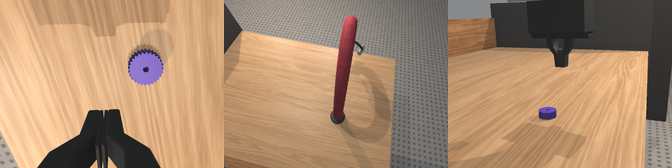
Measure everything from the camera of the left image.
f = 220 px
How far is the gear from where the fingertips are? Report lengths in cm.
Roughly 9.2 centimetres

